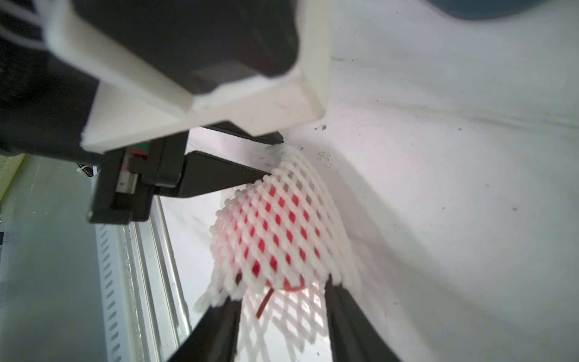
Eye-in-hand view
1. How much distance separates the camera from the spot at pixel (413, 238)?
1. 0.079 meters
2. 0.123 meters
2
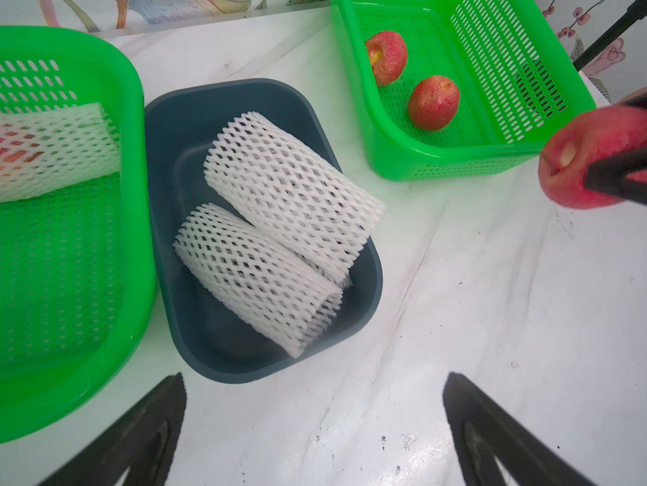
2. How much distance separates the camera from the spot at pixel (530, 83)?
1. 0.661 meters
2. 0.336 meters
2
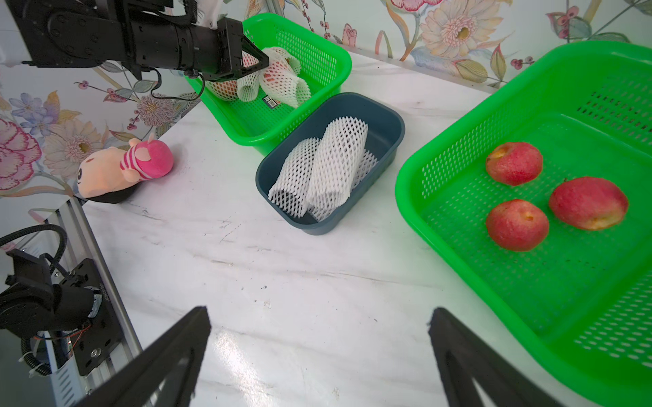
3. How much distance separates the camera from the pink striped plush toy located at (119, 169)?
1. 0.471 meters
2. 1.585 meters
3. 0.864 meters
1
